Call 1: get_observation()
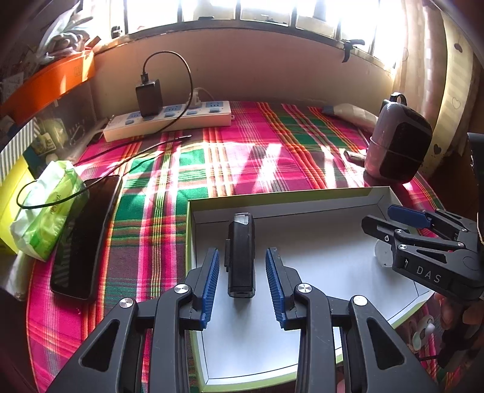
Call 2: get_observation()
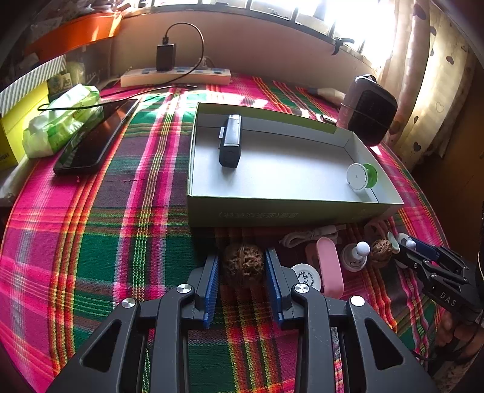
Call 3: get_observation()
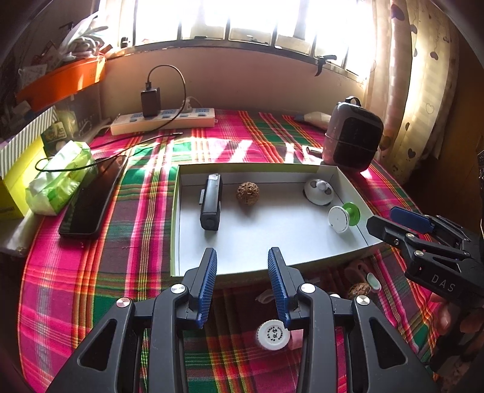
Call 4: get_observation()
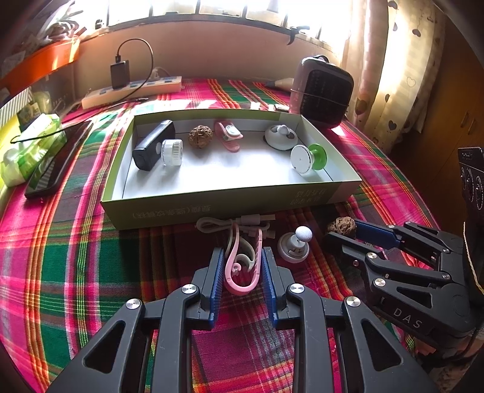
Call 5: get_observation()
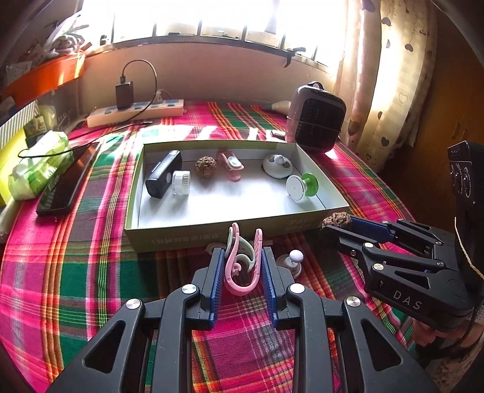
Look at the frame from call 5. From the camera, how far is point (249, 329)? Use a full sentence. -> In camera coordinates, point (249, 329) has a depth of 12.6 cm.
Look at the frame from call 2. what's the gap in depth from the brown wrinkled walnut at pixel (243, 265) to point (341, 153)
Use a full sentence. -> The camera's distance to point (341, 153) is greater than its distance to the brown wrinkled walnut at pixel (243, 265) by 14.8 cm.
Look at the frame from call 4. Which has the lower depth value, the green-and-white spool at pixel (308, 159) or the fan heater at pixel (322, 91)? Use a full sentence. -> Of the green-and-white spool at pixel (308, 159) and the fan heater at pixel (322, 91), the lower depth value goes to the green-and-white spool.
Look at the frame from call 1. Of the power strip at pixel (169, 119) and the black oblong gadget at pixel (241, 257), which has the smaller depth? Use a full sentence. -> Of the power strip at pixel (169, 119) and the black oblong gadget at pixel (241, 257), the lower depth value goes to the black oblong gadget.
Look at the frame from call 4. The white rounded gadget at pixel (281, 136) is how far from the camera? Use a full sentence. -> The white rounded gadget at pixel (281, 136) sits 22.8 cm from the camera.
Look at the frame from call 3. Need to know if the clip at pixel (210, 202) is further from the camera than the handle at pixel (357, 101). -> no
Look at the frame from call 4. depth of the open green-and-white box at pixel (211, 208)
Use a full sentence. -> The distance between the camera and the open green-and-white box at pixel (211, 208) comes out to 13.7 cm.
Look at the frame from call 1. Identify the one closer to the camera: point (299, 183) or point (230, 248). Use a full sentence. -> Of point (299, 183) and point (230, 248), the lower depth value goes to point (230, 248).
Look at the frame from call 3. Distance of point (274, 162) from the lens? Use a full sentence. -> Point (274, 162) is at a depth of 31.5 cm.
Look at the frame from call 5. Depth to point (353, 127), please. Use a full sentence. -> The photo places point (353, 127) at a depth of 45.8 cm.
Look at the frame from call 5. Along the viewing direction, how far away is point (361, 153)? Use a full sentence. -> The distance from the camera to point (361, 153) is 81.1 cm.
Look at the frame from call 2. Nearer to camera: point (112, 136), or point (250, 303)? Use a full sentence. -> Looking at point (112, 136) and point (250, 303), the camera sits closer to point (250, 303).
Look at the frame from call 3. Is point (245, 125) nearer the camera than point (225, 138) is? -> no
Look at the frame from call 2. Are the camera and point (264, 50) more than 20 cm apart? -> yes
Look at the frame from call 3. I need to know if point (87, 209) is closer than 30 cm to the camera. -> yes
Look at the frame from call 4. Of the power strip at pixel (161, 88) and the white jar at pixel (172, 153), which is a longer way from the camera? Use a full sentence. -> Comparing the white jar at pixel (172, 153) and the power strip at pixel (161, 88), the more distant object is the power strip.
